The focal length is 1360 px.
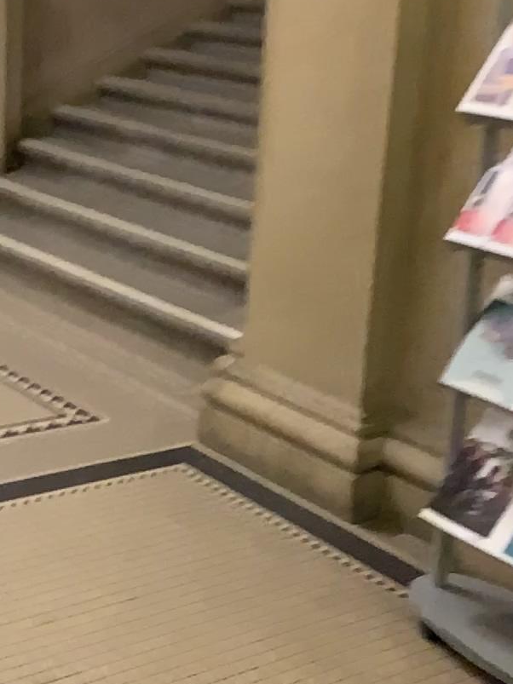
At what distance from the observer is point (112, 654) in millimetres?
2973

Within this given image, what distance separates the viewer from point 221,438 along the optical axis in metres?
4.20

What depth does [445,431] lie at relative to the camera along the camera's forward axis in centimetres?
345

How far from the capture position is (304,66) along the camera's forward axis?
12.5 feet

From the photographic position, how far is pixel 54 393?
4.57m

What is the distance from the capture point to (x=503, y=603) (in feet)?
10.4

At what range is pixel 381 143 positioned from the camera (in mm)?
3638

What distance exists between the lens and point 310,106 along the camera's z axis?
381 cm

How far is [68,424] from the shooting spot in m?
4.30
